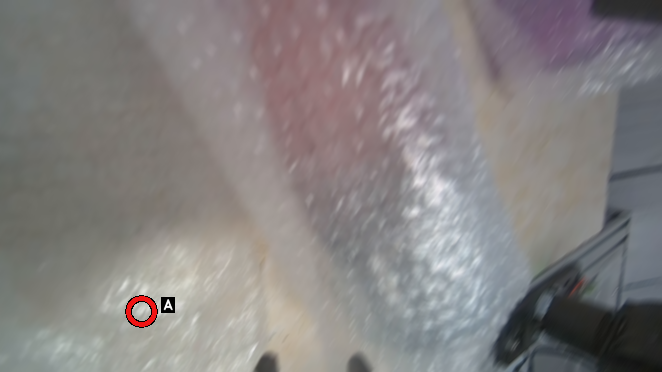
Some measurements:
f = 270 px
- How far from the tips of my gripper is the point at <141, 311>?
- About 103 millimeters.
